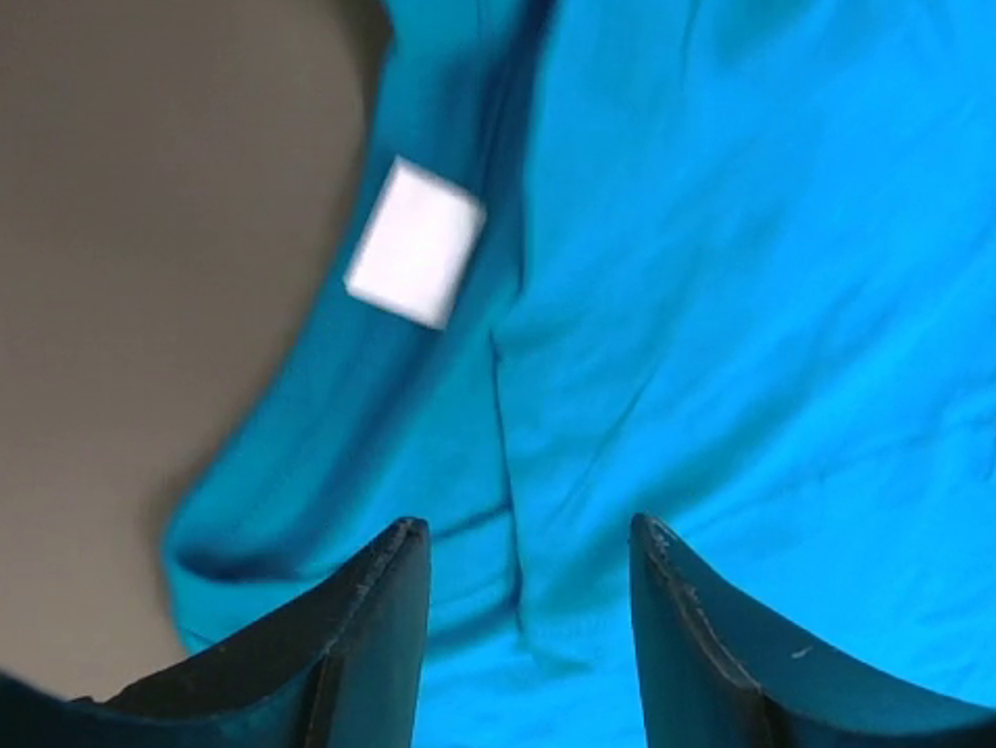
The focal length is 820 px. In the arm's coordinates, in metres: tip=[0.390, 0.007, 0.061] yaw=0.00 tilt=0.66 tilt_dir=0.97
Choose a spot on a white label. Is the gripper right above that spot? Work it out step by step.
White label: at (415, 246)
Spot straight below the gripper: (455, 461)
Gap right in the picture ~ -0.009 m
Gap up in the picture ~ 0.049 m
Picture right, in the arm's axes = (cos(yaw), sin(yaw)) = (cos(0.00), sin(0.00)) = (1.000, 0.000)
Picture up, in the arm's axes = (-sin(yaw), cos(yaw)) = (0.000, 1.000)
Move = gap right * picture right + gap up * picture up = -0.009 * (1.000, 0.000) + 0.049 * (0.000, 1.000) = (-0.009, 0.049) m
Goal = tip + move = (0.390, 0.007) + (-0.009, 0.049) = (0.381, 0.056) m
Length of the move = sqrt((-0.009)**2 + 0.049**2) = 0.050 m
Lined up (within 0.02 m)? 0.050 >= 0.02, so no
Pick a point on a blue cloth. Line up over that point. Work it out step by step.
Blue cloth: at (817, 294)
Spot straight below the gripper: (455, 461)
Gap right in the picture ~ 0.097 m
Gap up in the picture ~ 0.031 m
Picture right, in the arm's axes = (cos(yaw), sin(yaw)) = (cos(0.00), sin(0.00)) = (1.000, 0.000)
Picture up, in the arm's axes = (-sin(yaw), cos(yaw)) = (0.000, 1.000)
Move = gap right * picture right + gap up * picture up = 0.097 * (1.000, 0.000) + 0.031 * (0.000, 1.000) = (0.097, 0.031) m
Goal = tip + move = (0.390, 0.007) + (0.097, 0.031) = (0.487, 0.038) m
Length of the move = sqrt(0.097**2 + 0.031**2) = 0.102 m
Lined up to begin with (within 0.02 m)? 0.102 >= 0.02, so no
